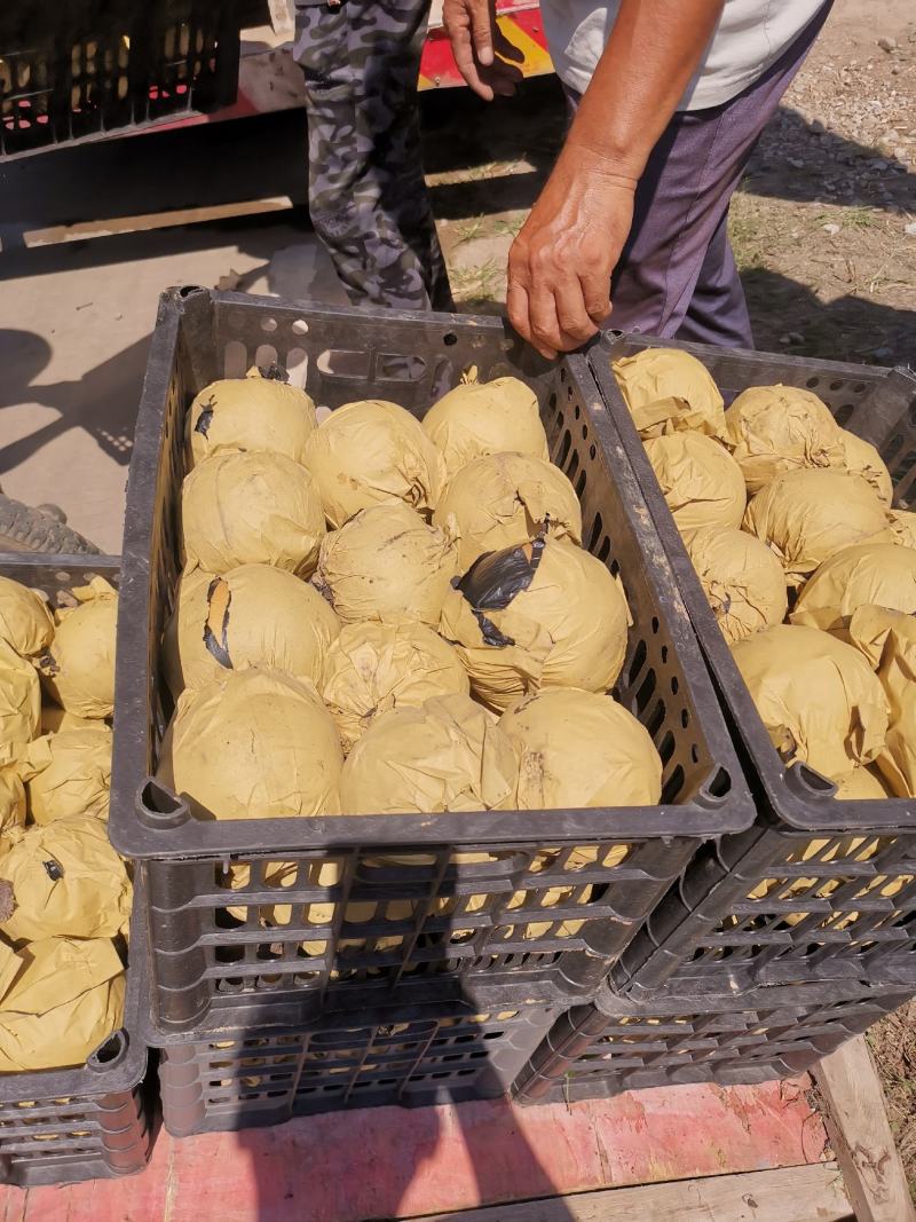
Give me the range from the camera to the paper-wrapped pear seen at (537, 622).
=> It's about 26.1 inches away.
To grasp the paper-wrapped pear seen at (537, 622), what opening width is needed?
=> Maybe 4.5 inches.
